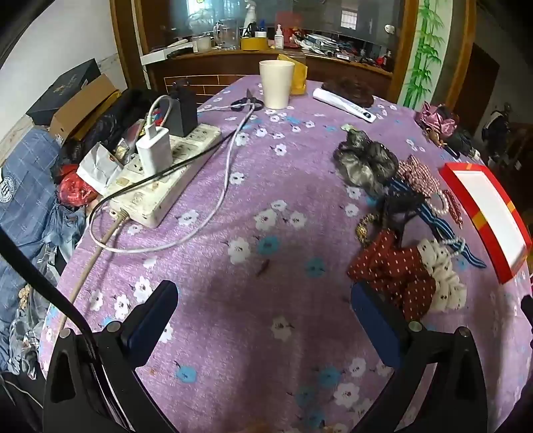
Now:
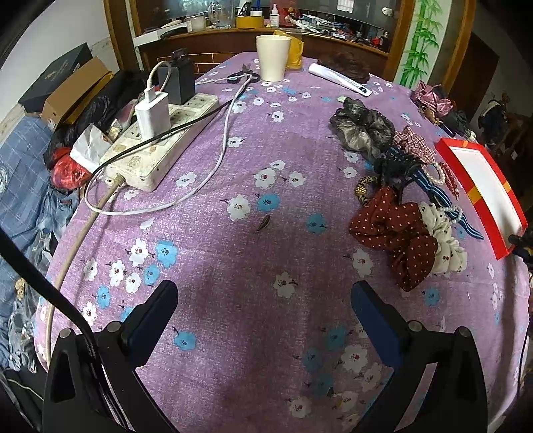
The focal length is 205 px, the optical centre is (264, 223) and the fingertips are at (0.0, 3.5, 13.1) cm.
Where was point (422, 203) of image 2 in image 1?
[423, 241]
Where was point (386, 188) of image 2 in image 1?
[386, 231]
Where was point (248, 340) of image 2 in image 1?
[245, 377]
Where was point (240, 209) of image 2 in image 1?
[240, 251]
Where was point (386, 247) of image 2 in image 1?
[383, 291]
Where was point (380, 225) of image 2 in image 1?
[378, 269]
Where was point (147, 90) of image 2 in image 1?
[147, 127]
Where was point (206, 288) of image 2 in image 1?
[207, 329]
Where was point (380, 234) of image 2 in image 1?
[377, 278]
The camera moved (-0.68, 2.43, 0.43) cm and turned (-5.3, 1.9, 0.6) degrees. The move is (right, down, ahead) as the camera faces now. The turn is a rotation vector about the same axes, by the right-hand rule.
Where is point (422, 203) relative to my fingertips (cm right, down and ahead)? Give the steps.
In image 1: (423, 241)
Lens distortion: too large to triangulate
Estimated depth: about 17.9 cm
Right of the camera: about 17.6 cm
Down from the camera: about -2.2 cm
Offset = (right, down, depth) - fingertips = (17.6, -2.2, 17.9) - (0.0, 3.5, 13.1) = (17.6, -5.7, 4.8) cm
Between the fingers? no
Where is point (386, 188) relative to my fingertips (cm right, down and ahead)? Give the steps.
In image 1: (386, 231)
Lens distortion: too large to triangulate
Estimated depth: about 17.0 cm
Right of the camera: about 11.6 cm
Down from the camera: about -3.4 cm
Offset = (right, down, depth) - fingertips = (11.6, -3.4, 17.0) - (0.0, 3.5, 13.1) = (11.6, -6.9, 3.9) cm
Between the fingers? no
